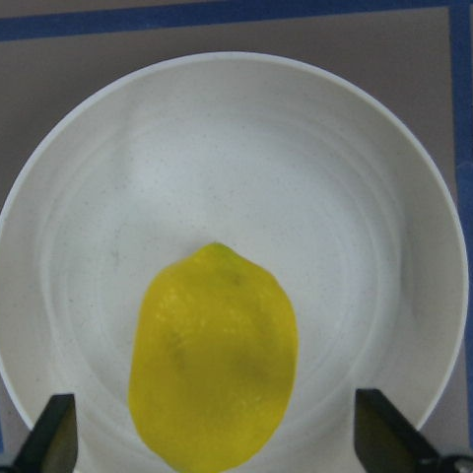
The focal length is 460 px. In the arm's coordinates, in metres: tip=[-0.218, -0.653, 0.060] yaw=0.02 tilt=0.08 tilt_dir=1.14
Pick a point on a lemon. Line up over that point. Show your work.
Lemon: pixel (214, 359)
Where the gripper would land: (212, 402)
Gap right in the image ≈ 0.000 m
Gap up in the image ≈ 0.018 m
Image right, in the arm's axes = (cos(yaw), sin(yaw)) = (cos(0.02), sin(0.02)) = (1.000, 0.020)
Image up, in the arm's axes = (-sin(yaw), cos(yaw)) = (-0.020, 1.000)
Move = gap right · image right + gap up · image up = 0.000 · (1.000, 0.020) + 0.018 · (-0.020, 1.000) = (0.000, 0.018) m
Goal = tip + move = (-0.218, -0.653) + (0.000, 0.018) = (-0.218, -0.635) m
Length of the move = √(0.000² + 0.018²) = 0.018 m
Already lined up (within 0.02 m)? 0.018 < 0.02, so yes
